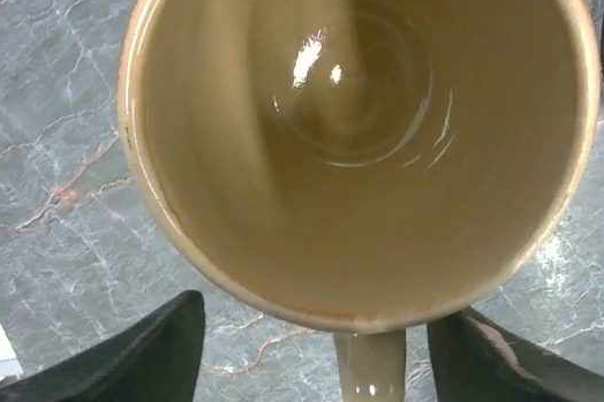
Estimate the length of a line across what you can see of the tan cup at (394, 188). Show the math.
Actual span ~ 8.0 cm
Opposite edges: (141, 188), (574, 188)
Span in the image = 574 - 141 = 433 px
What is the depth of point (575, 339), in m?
0.215
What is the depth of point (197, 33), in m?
0.098
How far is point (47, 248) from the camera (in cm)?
20.7
